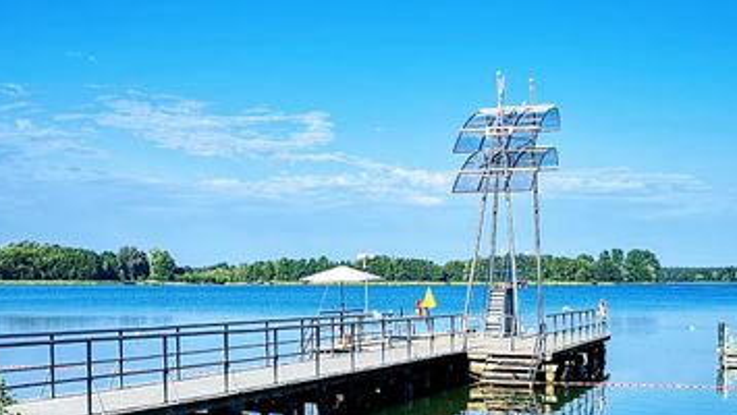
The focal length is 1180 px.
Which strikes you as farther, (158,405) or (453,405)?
(453,405)

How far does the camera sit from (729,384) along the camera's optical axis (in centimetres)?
3940

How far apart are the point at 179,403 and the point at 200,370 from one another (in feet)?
53.7

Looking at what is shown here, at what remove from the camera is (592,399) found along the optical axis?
34.3 meters

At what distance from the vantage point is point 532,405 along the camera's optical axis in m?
31.5

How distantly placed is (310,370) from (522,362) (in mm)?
8043

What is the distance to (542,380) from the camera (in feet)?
113

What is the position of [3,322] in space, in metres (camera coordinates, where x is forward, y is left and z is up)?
(76.11, 23.86, -7.55)

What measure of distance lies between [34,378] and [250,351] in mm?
9655

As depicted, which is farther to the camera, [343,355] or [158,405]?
[343,355]

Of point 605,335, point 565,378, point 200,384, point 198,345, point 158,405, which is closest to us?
point 158,405

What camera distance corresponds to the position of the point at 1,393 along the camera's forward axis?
1568cm

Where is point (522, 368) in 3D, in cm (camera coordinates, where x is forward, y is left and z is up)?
(3321, -426, -448)

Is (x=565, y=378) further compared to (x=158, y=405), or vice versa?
(x=565, y=378)

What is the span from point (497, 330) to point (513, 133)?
675 centimetres

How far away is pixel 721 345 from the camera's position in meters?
45.7

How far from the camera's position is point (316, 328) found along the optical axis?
29.1 meters

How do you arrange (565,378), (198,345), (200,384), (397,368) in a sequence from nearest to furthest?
(200,384), (397,368), (565,378), (198,345)

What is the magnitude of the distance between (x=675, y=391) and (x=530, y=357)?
681cm

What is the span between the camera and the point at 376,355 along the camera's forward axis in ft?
108

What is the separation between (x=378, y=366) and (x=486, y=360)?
19.0 ft

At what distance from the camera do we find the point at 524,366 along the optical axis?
109ft

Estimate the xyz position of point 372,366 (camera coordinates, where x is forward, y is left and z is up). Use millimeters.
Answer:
(29144, -96, -3906)
